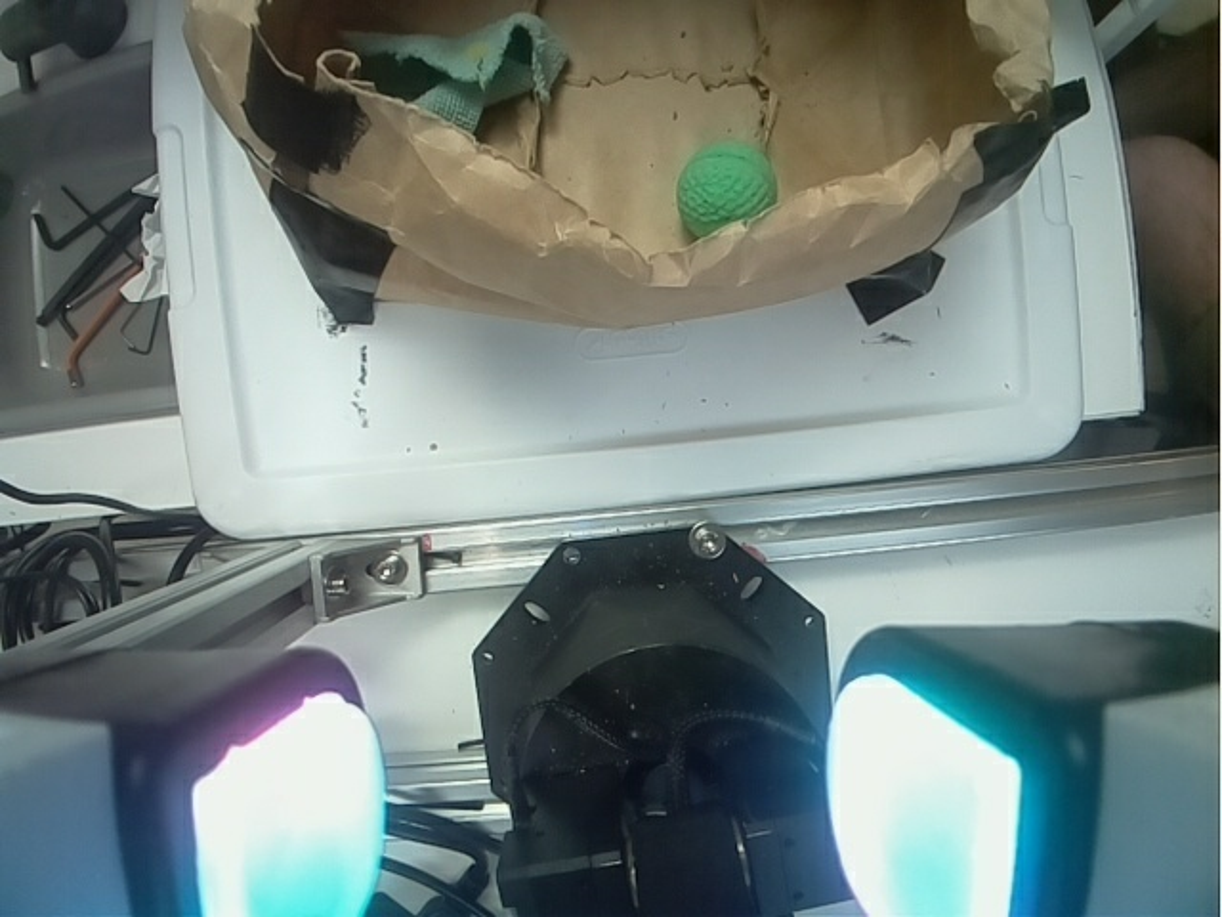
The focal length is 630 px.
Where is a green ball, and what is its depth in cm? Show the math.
Location: (730, 188)
Opposite edges: (675, 203), (770, 167)
Size in the image = √((770 - 675)² + (203 - 167)²) = 102 px
Actual size ≈ 4.0 cm
Distance = focal length × actual size / size in the image = 630 × 4.0 / 102 = 24.7 cm
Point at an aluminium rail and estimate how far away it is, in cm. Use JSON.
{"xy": [516, 554], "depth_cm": 29.2}
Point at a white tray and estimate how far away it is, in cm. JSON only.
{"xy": [631, 413], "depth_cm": 28.9}
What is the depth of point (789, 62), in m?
0.270
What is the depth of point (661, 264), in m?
0.153
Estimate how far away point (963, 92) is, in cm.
23.6
